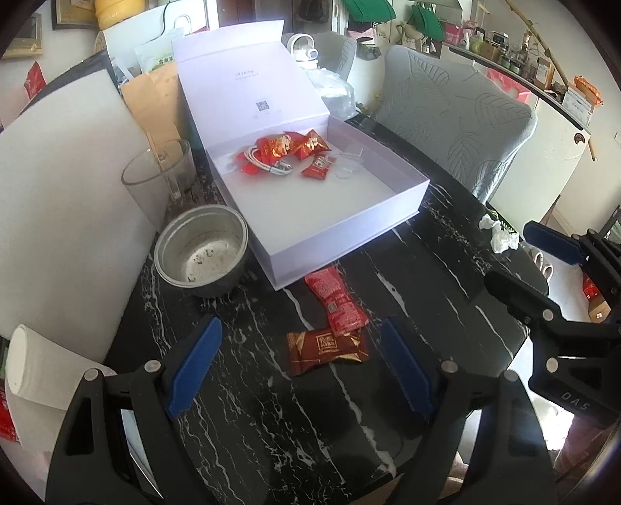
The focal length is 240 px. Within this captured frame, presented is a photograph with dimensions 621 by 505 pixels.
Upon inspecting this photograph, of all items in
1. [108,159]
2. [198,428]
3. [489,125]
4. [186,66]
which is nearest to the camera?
[198,428]

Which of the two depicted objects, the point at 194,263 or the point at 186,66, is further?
the point at 186,66

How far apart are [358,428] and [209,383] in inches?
5.49

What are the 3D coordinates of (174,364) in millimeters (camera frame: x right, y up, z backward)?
(-46, -41, -69)

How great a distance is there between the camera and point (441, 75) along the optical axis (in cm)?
40.9

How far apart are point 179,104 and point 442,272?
1.576ft

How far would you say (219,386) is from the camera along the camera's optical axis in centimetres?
18.2

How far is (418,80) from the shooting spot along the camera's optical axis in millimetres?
452

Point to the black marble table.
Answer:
(272, 408)

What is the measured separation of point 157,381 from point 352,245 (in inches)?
9.19

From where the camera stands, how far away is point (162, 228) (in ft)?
0.796

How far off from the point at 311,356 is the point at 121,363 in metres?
0.210

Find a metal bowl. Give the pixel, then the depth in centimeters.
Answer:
(202, 251), 26.4 centimeters

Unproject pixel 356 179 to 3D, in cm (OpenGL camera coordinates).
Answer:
(8.1, 10.5, -34.0)

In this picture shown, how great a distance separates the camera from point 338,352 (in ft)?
0.619

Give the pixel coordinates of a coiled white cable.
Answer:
(268, 165)

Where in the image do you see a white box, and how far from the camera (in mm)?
(361, 229), 248 mm

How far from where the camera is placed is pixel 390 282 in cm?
24.3

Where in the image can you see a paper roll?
(35, 369)

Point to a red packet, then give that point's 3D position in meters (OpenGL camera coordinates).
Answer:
(338, 303), at (0.033, -0.050, -0.217)

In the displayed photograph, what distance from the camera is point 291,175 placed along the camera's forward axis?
13.61 inches

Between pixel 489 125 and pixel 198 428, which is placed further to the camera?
pixel 489 125

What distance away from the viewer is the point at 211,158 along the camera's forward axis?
0.955 ft
